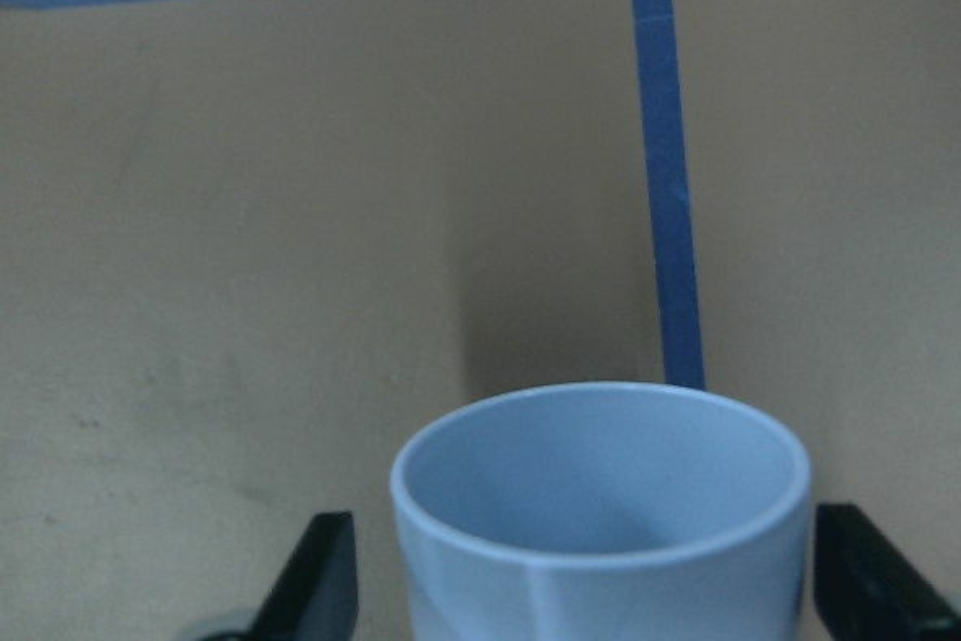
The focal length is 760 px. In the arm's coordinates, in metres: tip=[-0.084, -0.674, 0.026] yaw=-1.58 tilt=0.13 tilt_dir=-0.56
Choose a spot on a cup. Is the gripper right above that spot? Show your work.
Cup: at (594, 510)
Where the gripper would land: (579, 524)
Gap right in the image ≈ 0.005 m
Gap up in the image ≈ -0.002 m
Image right, in the arm's axes = (cos(yaw), sin(yaw)) = (cos(-1.58), sin(-1.58)) = (-0.009, -1.000)
Image up, in the arm's axes = (-sin(yaw), cos(yaw)) = (1.000, -0.009)
Move = gap right · image right + gap up · image up = 0.005 · (-0.009, -1.000) + (-0.002) · (1.000, -0.009) = (-0.002, -0.005) m
Target = tip + move = (-0.084, -0.674) + (-0.002, -0.005) = (-0.086, -0.679) m
Length of the move = √((-0.002)² + (-0.005)²) = 0.005 m
Lined up (within 0.02 m)? 0.005 < 0.02, so yes
